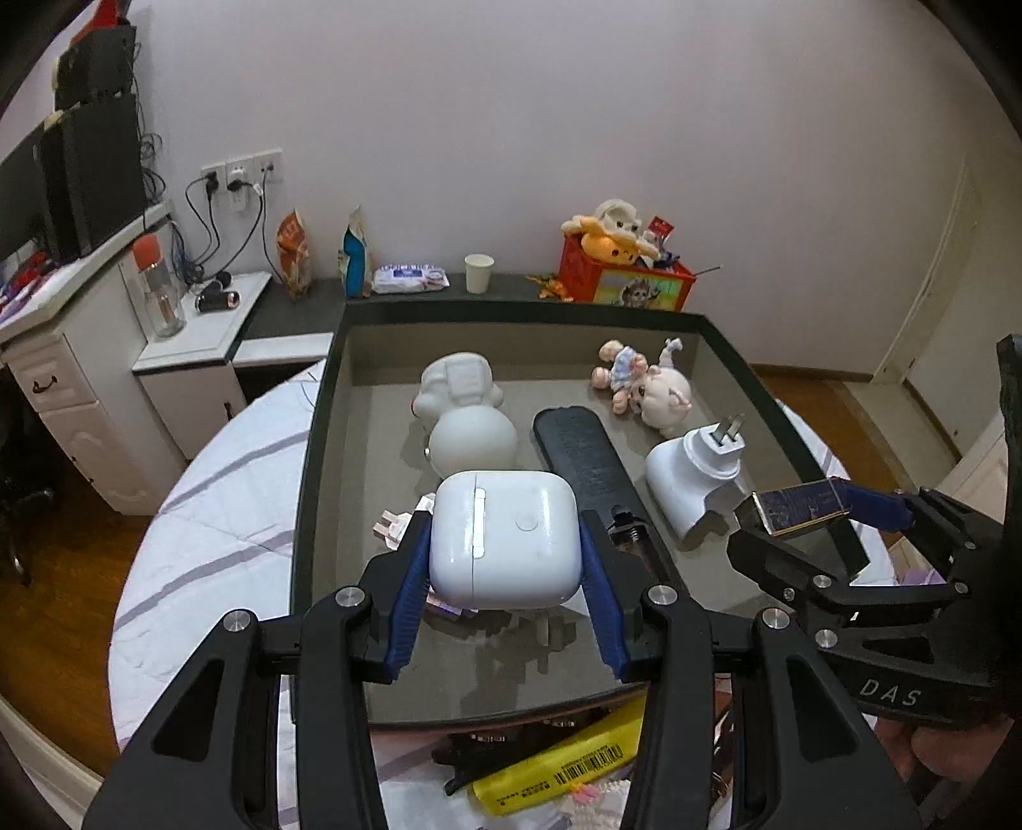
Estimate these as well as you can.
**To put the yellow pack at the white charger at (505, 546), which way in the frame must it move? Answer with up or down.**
Up

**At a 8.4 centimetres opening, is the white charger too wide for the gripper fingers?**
No

